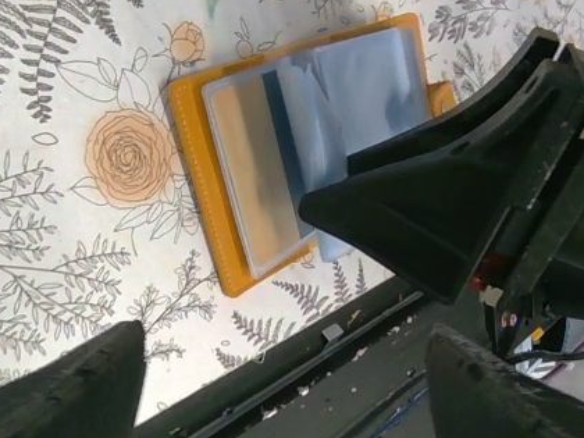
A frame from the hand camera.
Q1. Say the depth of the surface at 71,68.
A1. 23.0 cm

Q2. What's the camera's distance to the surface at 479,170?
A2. 22.5 cm

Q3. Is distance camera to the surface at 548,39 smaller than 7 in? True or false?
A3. False

